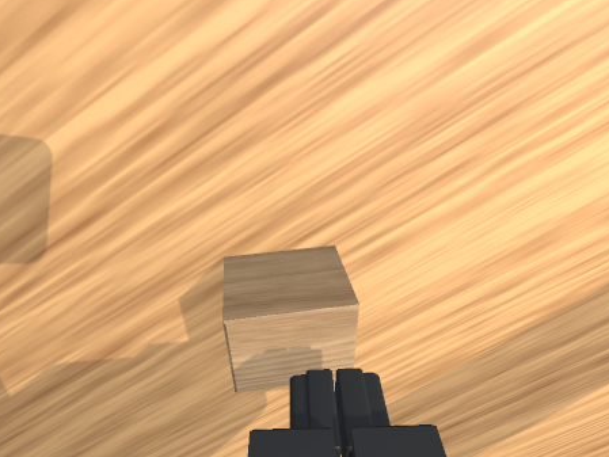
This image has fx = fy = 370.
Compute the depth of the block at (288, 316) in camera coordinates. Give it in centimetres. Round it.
14cm
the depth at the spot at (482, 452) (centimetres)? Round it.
33cm
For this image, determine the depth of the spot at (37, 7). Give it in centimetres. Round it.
11cm
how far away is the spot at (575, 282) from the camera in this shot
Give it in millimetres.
226mm
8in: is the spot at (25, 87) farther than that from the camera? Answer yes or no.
No
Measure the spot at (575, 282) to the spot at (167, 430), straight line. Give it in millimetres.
266mm
